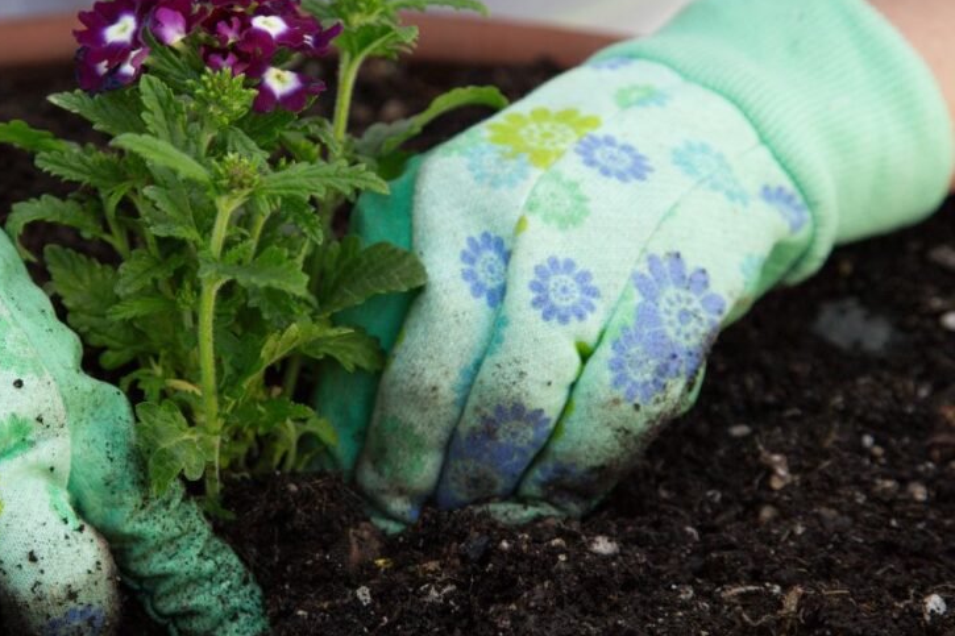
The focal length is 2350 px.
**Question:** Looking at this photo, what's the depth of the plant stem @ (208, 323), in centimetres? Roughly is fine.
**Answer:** 65 cm

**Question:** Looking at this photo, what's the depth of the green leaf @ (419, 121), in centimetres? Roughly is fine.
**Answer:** 70 cm

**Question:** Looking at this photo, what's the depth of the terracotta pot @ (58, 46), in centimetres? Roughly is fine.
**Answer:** 87 cm

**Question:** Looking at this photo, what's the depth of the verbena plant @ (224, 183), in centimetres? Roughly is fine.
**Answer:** 61 cm

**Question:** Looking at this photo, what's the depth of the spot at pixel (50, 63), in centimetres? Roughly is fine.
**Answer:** 88 cm

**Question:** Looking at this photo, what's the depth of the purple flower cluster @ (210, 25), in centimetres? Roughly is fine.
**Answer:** 63 cm

